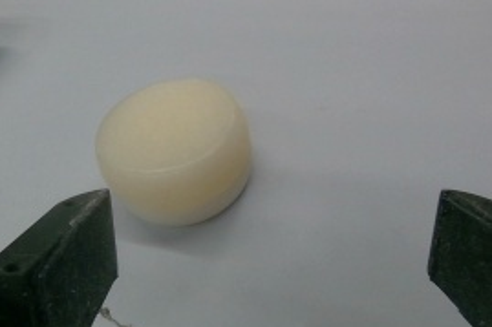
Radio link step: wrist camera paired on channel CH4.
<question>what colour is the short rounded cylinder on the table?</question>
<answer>It's a pale cream colour.</answer>
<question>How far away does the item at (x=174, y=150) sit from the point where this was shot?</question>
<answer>about 6.1 in</answer>
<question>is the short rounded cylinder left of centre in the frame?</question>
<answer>Yes, it's left of centre.</answer>
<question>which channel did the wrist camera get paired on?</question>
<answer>It was paired on CH4.</answer>
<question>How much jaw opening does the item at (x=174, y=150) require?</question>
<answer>about 2.4 in</answer>
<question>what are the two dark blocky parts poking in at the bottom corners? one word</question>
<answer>Gripper</answer>
